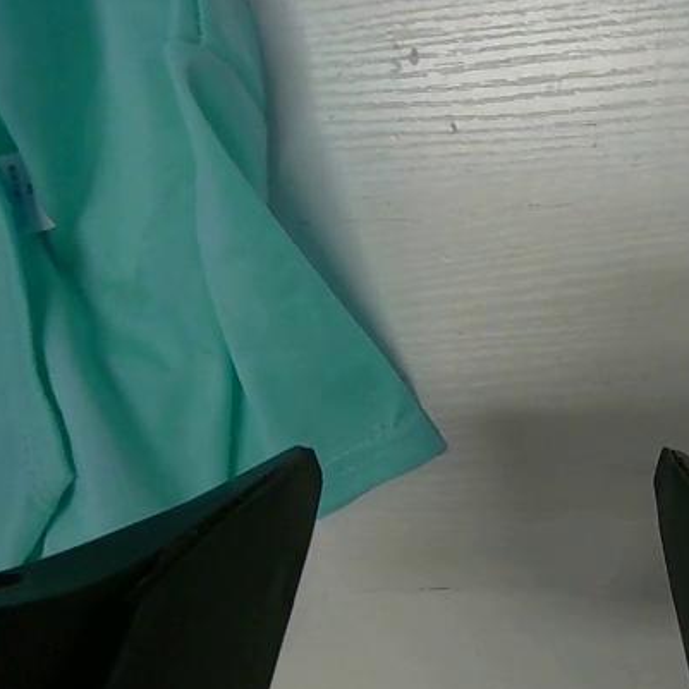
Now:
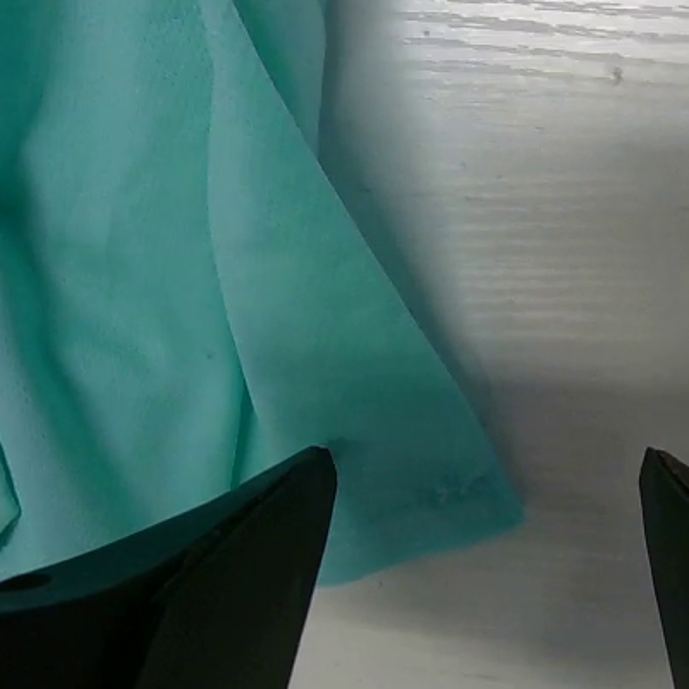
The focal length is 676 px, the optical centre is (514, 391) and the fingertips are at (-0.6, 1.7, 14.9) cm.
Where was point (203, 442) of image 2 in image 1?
[208, 413]
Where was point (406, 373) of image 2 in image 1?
[347, 353]
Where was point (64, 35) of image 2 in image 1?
[101, 145]
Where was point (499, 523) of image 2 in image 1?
[427, 455]
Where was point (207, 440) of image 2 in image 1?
[210, 411]
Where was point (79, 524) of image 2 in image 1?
[124, 483]
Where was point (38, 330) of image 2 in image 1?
[90, 345]
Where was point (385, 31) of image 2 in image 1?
[308, 118]
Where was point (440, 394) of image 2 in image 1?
[372, 363]
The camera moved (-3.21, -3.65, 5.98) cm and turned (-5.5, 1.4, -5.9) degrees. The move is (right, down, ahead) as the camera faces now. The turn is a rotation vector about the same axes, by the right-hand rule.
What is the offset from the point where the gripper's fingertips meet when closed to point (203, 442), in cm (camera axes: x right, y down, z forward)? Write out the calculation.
Same point in image 1: (208, 413)
Lens distortion: small
With the camera's turn undone = (208, 413) rotated by (5.5, -1.4, 5.9) degrees = (189, 315)
Parallax in y = 315 - 442 = -127 px
Pixels from centre = 315 - 391 = -76 px
Depth = (focal length × move down - pixels from centre × move ahead) / parallax = (676 × (-3.65) - (-76) × 5.98) / (-127) = (-2467.4 - (-454.48)) / (-127) = -2012.92 / (-127) = 15.8 cm
Right of the camera = (x - centre x) × depth / focal length = (203 - 514) × 15.8 / 676 = -7.3 cm
Down from the camera = (y - centre y) × depth / focal length = (442 - 391) × 15.8 / 676 = 1.2 cm
From the fingertips = (right, down, depth) - fingertips = (-7.3, 1.2, 15.8) - (-0.6, 1.7, 14.9) = (-6.7, -0.5, 0.9) cm
Between the fingers? no
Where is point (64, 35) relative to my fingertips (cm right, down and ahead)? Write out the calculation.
Same point in image 1: (101, 145)
Lens distortion: small
With the camera's turn undone = (101, 145) rotated by (5.5, -1.4, 5.9) degrees = (92, 19)
Parallax in x = 92 - 64 = 28 px
Pixels from centre = 92 - 514 = -422 px
Depth = (focal length × move right - pixels from centre × move ahead) / parallax = (676 × (-3.21) - (-422) × 5.98) / 28 = (-2169.96 - (-2523.56)) / 28 = 353.6 / 28 = 12.6 cm
Right of the camera ≈ -8.6 cm
Down from the camera ≈ -6.8 cm
From the fingertips = (right, down, depth) - fingertips = (-8.6, -6.8, 12.6) - (-0.6, 1.7, 14.9) = (-8.0, -8.5, -2.3) cm
Between the fingers? no
